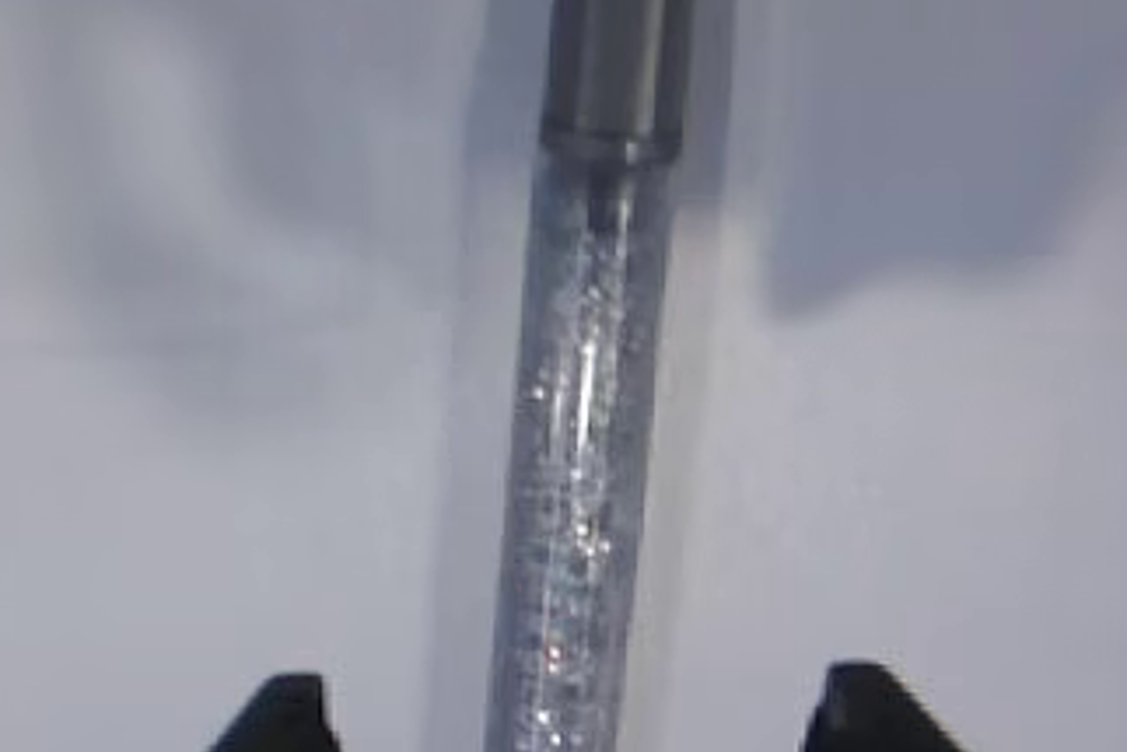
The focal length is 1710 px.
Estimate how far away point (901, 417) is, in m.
0.180
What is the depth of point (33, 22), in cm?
17.7
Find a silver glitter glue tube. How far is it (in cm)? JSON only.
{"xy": [614, 124], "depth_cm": 16.4}
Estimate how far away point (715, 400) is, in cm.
18.2
